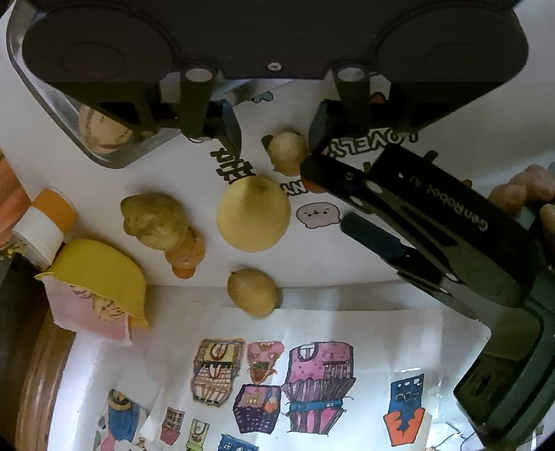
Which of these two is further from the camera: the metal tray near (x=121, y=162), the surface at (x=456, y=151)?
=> The metal tray near (x=121, y=162) is more distant.
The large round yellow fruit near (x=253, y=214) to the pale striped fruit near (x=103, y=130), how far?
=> It comes to 12.4 cm.
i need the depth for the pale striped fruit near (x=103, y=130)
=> It's about 14.6 cm away.
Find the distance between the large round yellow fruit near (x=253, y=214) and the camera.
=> The large round yellow fruit near (x=253, y=214) sits about 17.5 cm away.
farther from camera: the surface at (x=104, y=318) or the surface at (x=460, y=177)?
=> The surface at (x=104, y=318) is the more distant one.
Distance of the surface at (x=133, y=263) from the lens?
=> Looks like 36.7 cm.
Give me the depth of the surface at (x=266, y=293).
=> Around 29.9 cm.
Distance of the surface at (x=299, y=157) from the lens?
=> It's roughly 16.0 cm from the lens.
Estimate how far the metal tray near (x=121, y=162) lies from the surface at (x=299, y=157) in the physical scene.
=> About 16.2 cm apart.
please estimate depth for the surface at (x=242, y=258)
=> That's 30.5 cm.
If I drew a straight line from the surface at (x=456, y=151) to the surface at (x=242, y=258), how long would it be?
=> Looks like 25.0 cm.
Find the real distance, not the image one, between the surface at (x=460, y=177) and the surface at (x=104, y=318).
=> 43.9 cm or so.
